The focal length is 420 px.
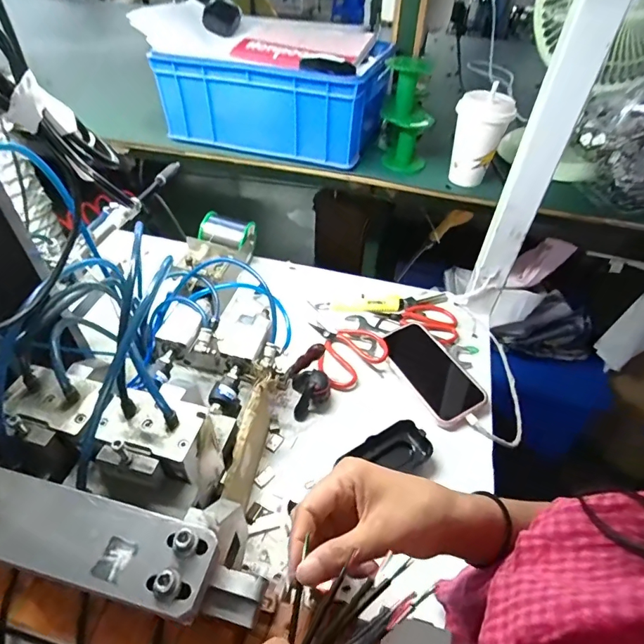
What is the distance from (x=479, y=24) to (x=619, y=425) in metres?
1.505

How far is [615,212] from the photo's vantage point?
23.48 inches

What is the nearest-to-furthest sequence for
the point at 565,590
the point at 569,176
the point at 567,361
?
the point at 565,590, the point at 569,176, the point at 567,361

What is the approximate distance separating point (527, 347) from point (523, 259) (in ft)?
0.792

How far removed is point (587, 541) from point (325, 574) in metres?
0.154

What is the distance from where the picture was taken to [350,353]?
581 millimetres

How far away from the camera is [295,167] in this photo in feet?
2.153

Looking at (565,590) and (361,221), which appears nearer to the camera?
(565,590)

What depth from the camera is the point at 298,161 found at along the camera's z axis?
65.2 centimetres

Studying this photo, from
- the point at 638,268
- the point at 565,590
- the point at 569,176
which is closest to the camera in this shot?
the point at 565,590

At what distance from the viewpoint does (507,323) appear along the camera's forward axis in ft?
2.970

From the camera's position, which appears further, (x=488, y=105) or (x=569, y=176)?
(x=569, y=176)

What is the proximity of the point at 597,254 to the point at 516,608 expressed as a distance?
780 mm

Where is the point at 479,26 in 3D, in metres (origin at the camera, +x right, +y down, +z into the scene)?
(0.598, -1.125, 1.614)

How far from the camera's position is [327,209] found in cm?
156.3

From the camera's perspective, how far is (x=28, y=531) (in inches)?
8.68

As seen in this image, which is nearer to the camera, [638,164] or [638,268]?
[638,164]

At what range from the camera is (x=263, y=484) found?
1.478 feet

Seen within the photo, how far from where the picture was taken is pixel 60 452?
0.957 ft

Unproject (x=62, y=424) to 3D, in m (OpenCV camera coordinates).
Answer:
(-0.176, 0.070, 0.288)

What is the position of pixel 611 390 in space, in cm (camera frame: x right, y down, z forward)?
(70.2, 16.6, 102.9)

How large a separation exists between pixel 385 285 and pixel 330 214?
964 millimetres

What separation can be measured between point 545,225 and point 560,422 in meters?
0.493
